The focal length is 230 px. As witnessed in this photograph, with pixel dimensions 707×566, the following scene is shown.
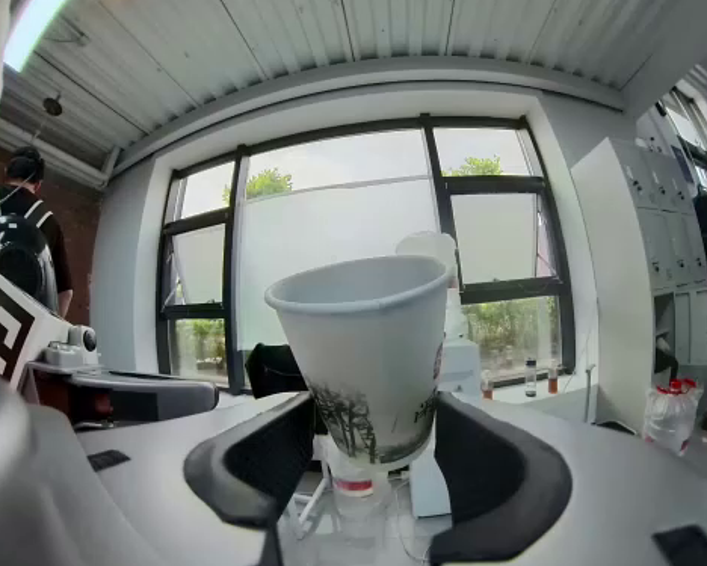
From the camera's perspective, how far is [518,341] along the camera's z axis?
56.61 inches

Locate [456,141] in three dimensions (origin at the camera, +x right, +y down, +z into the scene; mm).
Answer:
(868, -1233, 1657)

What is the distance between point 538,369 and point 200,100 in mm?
3665

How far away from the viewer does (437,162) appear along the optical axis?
156.2cm

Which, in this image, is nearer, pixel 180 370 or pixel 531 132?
pixel 531 132

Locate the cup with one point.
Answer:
(360, 329)

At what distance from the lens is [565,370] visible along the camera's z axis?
1219mm

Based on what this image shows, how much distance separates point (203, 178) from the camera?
2091mm

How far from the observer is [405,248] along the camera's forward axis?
0.98m

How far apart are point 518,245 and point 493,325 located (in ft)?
2.21

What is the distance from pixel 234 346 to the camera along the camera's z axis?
1693 mm

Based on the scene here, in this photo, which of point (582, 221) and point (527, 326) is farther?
point (527, 326)

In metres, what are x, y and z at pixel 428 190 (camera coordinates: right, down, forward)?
(0.569, -0.717, 1.634)

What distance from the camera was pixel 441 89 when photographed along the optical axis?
1348mm

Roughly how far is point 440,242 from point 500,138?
5.310 ft

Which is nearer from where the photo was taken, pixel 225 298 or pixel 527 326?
pixel 527 326

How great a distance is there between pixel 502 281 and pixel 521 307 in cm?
31.5

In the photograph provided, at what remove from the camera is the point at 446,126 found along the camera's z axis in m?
1.64
